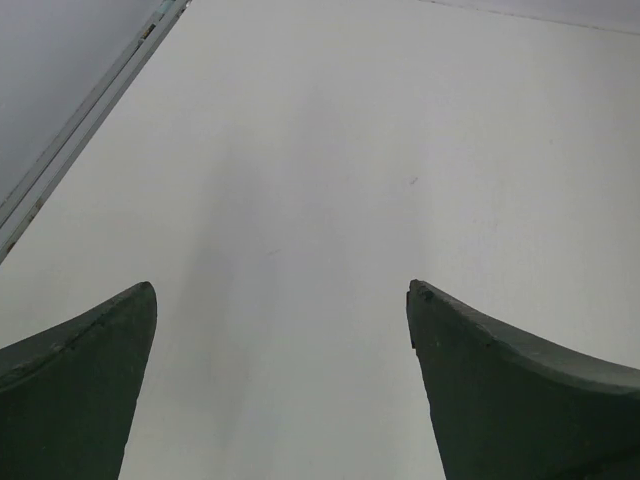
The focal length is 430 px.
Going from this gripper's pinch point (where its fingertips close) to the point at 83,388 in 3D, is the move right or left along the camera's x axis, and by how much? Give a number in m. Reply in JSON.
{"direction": "left", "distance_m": 0.038}

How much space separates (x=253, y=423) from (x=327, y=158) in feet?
0.646

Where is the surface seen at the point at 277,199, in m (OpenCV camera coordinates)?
(-0.031, -0.029, 0.304)

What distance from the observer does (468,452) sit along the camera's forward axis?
10.6 cm

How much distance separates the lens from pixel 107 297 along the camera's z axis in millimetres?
251

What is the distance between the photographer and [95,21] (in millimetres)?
381

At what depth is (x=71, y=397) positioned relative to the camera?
8.4cm

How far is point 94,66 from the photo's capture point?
1.282ft

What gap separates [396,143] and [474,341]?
0.264 meters

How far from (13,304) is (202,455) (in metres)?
0.148

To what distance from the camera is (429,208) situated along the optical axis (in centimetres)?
30.9

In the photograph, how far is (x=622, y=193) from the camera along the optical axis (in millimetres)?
329

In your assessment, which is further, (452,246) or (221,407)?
(452,246)

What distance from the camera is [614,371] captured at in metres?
0.078

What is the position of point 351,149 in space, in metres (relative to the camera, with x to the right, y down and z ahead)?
(0.024, -0.070, 0.338)

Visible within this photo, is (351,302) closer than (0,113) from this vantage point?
Yes

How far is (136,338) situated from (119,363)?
0.014 meters

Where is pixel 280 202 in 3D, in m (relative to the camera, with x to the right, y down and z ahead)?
(-0.029, -0.026, 0.303)

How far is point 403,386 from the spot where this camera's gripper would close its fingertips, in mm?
122

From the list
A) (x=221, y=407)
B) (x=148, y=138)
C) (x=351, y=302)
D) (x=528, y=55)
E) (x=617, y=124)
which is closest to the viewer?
(x=221, y=407)

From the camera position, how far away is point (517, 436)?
0.277ft

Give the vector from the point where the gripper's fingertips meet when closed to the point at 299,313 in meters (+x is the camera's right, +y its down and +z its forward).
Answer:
(0.001, 0.025, 0.108)

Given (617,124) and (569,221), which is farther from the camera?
(617,124)

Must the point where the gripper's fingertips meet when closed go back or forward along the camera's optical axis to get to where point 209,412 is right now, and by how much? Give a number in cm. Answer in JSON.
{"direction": "forward", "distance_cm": 7.1}

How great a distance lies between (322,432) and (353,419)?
18 millimetres

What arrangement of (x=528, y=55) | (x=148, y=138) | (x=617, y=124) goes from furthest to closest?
(x=528, y=55) > (x=617, y=124) > (x=148, y=138)

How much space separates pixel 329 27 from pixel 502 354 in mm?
418
